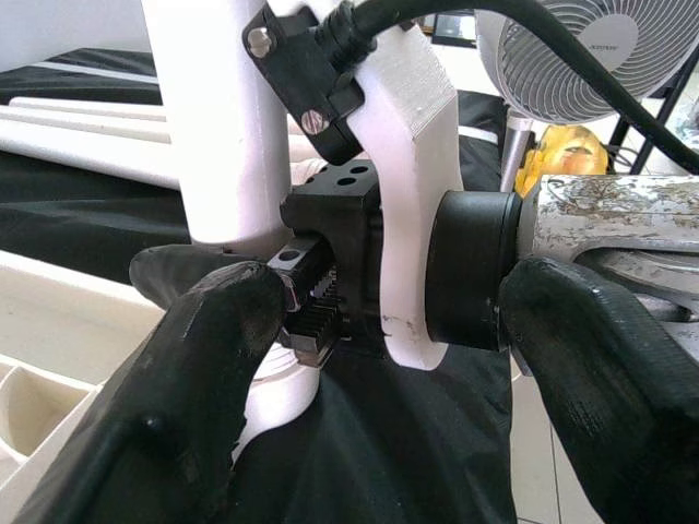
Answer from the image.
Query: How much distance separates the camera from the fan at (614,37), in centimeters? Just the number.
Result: 49.3
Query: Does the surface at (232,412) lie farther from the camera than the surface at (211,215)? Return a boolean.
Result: false
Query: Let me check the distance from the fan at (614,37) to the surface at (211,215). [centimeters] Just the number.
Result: 54.6
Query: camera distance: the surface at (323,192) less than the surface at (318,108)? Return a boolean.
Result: false
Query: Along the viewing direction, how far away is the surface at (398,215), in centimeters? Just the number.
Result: 11.2
